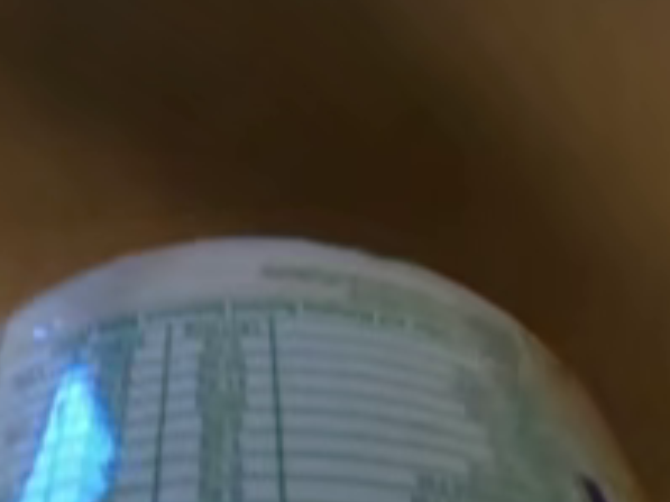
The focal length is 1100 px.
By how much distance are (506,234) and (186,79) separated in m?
0.10

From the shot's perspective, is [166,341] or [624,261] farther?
[624,261]

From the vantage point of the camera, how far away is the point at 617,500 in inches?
3.37

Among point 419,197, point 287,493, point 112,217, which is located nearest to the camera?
point 287,493

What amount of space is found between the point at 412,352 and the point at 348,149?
210 mm

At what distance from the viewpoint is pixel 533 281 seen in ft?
1.00

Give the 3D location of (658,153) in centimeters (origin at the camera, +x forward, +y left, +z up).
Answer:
(32.8, -9.3, 2.8)

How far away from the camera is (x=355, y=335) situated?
83mm

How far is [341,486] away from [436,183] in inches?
9.16

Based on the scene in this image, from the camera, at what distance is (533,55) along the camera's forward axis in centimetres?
31.8

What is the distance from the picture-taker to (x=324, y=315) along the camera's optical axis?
0.08 m

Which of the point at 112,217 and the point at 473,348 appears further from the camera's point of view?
the point at 112,217

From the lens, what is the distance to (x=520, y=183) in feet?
1.01

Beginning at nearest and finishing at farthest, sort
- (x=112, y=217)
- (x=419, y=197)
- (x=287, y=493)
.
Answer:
(x=287, y=493) < (x=112, y=217) < (x=419, y=197)

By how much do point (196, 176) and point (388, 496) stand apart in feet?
0.69

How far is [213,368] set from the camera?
78 mm

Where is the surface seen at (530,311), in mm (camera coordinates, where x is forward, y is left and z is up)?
(303, -52, -17)

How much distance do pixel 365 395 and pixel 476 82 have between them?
24.1 cm

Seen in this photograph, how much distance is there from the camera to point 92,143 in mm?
265

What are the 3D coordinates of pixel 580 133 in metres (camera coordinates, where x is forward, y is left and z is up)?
(0.319, -0.069, 0.033)

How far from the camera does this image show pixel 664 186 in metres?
0.33
